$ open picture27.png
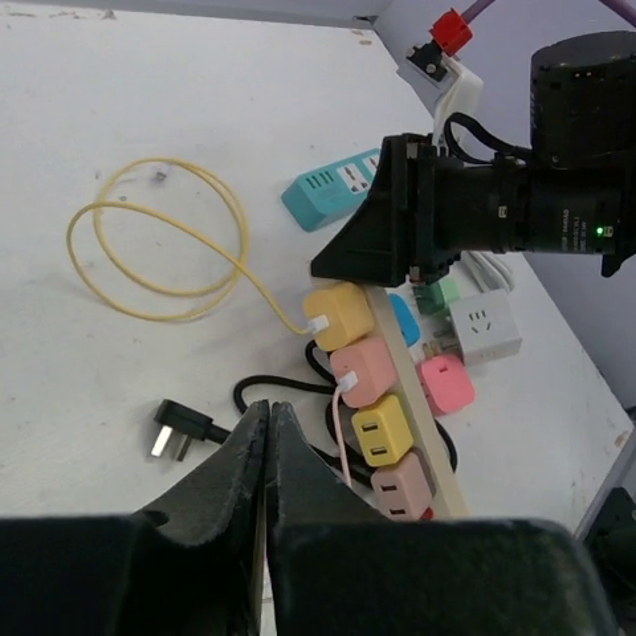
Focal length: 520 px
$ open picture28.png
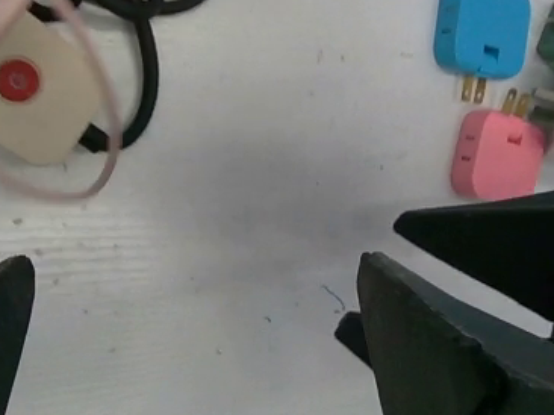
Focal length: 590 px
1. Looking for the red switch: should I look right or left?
left
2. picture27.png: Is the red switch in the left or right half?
right
